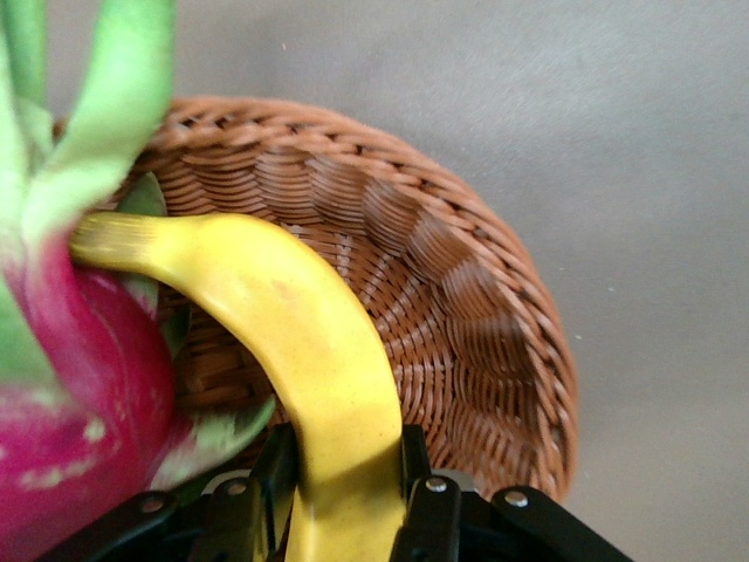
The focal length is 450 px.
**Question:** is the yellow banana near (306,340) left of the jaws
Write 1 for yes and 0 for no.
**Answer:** 1

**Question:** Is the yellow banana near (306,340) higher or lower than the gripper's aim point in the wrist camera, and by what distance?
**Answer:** Up by 46 mm

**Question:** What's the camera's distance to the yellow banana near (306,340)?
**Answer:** 134 mm

